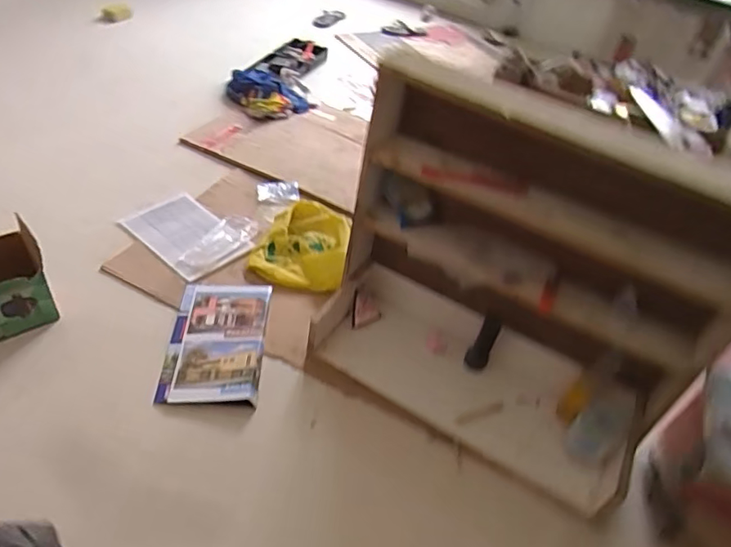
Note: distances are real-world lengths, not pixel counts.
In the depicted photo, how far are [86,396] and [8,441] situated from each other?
14.1cm

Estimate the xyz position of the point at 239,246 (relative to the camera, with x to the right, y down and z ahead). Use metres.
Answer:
(-0.325, -0.071, 1.348)

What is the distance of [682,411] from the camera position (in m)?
0.995

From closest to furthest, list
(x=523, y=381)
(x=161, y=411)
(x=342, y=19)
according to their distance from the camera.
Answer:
1. (x=161, y=411)
2. (x=523, y=381)
3. (x=342, y=19)

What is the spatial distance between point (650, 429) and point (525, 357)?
0.264 meters

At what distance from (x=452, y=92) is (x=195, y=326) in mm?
727

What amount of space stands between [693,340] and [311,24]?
2175 millimetres

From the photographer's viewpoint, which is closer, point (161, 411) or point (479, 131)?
point (479, 131)

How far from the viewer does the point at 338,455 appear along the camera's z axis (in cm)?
101.4

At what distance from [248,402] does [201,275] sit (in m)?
0.381

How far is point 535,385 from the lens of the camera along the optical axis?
3.769 ft

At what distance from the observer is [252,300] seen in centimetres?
120.9

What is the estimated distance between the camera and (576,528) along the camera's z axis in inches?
36.22

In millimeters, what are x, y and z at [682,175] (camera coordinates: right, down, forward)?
(456, -140, 763)

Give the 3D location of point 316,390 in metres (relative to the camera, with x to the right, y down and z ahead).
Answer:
(-0.102, 0.245, 1.082)

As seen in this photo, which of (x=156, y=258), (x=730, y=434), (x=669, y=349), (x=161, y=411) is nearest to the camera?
(x=730, y=434)

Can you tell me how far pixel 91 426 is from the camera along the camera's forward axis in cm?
96.6

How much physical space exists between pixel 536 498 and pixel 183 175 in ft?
4.312

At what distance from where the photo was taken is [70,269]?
4.015ft

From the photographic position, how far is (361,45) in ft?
7.513

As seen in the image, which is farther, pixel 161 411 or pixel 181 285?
pixel 181 285

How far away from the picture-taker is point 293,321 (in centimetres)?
118.1

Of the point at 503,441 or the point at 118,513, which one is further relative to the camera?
the point at 503,441
